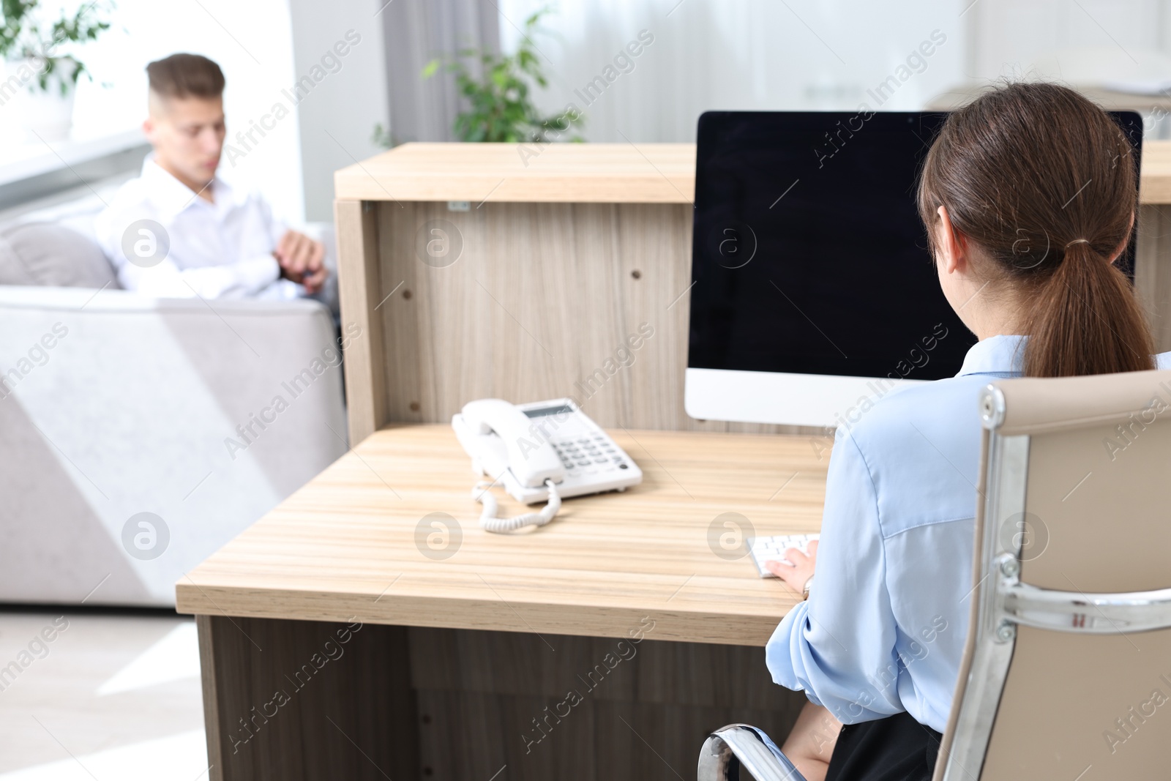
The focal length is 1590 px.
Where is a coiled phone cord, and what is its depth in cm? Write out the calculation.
Position in the image: (518, 519)
Edges: (472, 498), (560, 509)
Size in pixels = √((560 − 472)² + (509 − 498)²) = 89 px
Physical size ≈ 11.6 cm
Distance = focal length × physical size / size in pixels = 1590 × 11.6 / 89 = 207.2 cm
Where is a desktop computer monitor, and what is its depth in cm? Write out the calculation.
Position in the image: (817, 266)
Edges: (772, 421), (860, 115)
Size in pixels = √((860 − 772)² + (421 − 115)²) = 318 px
Physical size ≈ 43.2 cm
Distance = focal length × physical size / size in pixels = 1590 × 43.2 / 318 = 216.0 cm
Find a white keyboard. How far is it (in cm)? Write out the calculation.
Position in the image: (776, 550)
Edges: (752, 558), (819, 534)
Size in pixels = √((819 − 752)² + (558 − 534)²) = 71 px
Physical size ≈ 8.9 cm
Distance = focal length × physical size / size in pixels = 1590 × 8.9 / 71 = 199.3 cm
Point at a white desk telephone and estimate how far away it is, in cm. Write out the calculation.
Position in the image: (538, 457)
Edges: (460, 443), (641, 473)
Size in pixels = √((641 − 460)² + (473 − 443)²) = 183 px
Physical size ≈ 25.6 cm
Distance = focal length × physical size / size in pixels = 1590 × 25.6 / 183 = 222.4 cm
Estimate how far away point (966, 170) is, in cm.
163.5
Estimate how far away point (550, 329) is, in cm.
245.0
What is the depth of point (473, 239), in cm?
242.5
